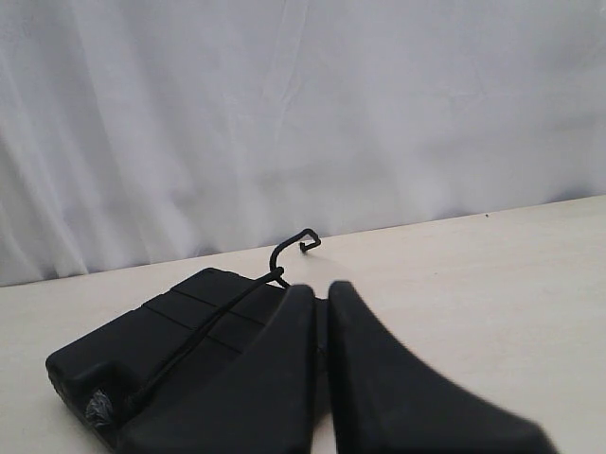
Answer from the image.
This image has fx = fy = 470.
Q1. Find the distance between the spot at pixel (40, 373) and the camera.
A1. 0.56 m.

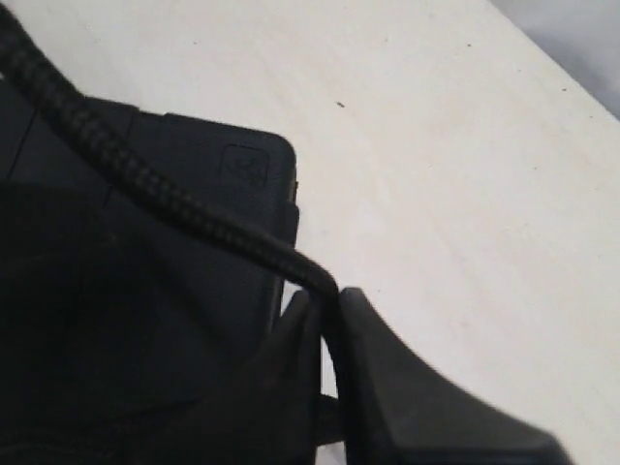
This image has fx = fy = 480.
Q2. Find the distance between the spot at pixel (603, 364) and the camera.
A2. 0.27 m.

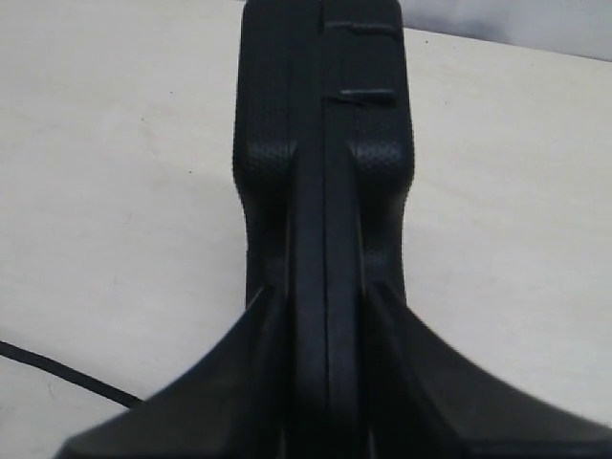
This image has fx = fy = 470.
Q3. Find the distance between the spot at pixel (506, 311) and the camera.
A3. 0.34 m.

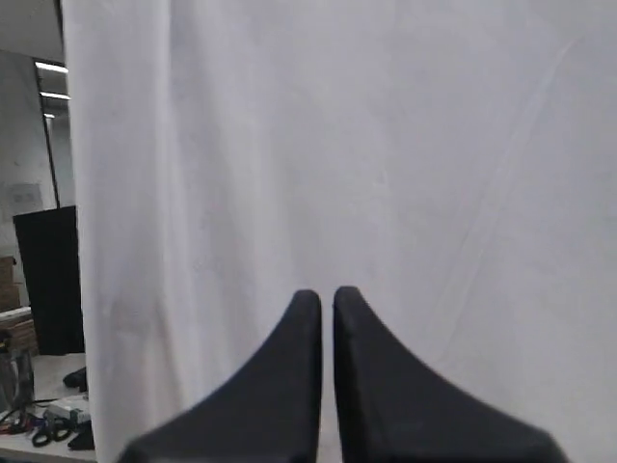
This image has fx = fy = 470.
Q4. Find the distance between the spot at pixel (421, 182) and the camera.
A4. 0.69 m.

